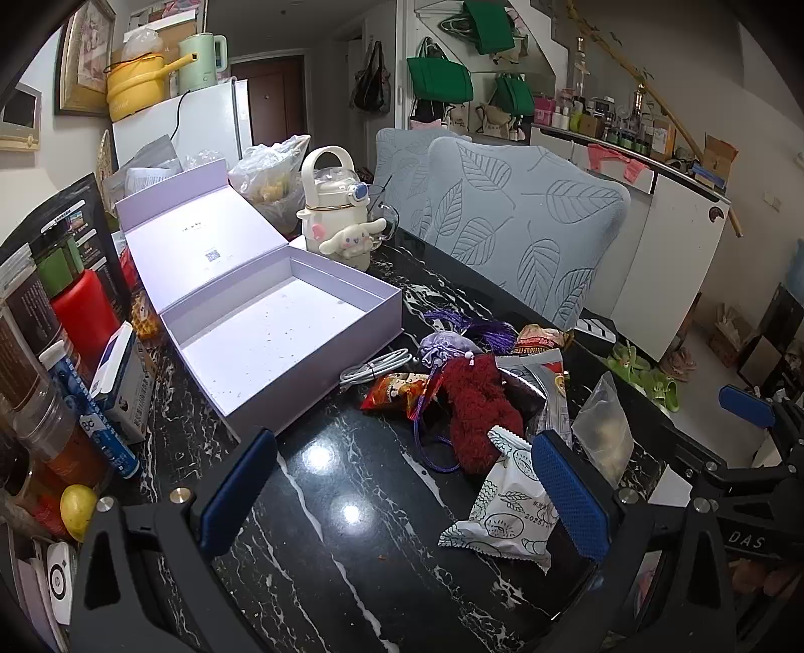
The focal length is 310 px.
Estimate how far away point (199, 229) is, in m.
0.388
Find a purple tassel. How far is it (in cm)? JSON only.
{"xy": [483, 329], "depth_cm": 35.6}
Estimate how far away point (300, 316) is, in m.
0.385
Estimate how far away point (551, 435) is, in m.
0.097
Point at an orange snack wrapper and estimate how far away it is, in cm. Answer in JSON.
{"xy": [397, 390], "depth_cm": 25.8}
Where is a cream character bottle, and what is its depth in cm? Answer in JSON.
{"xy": [337, 211], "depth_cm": 37.2}
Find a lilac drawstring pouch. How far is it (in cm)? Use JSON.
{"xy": [447, 349], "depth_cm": 28.0}
